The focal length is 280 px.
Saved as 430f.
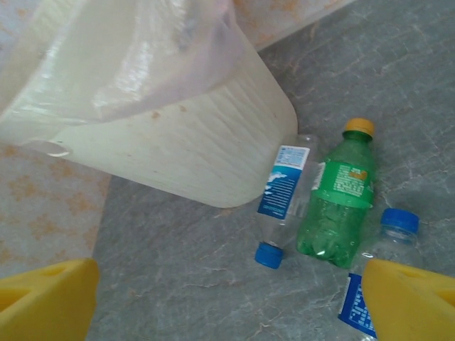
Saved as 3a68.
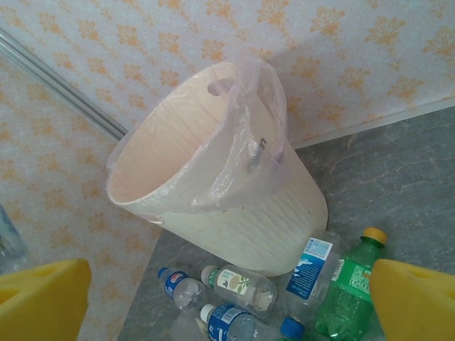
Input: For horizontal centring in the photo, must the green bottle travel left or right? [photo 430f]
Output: Left
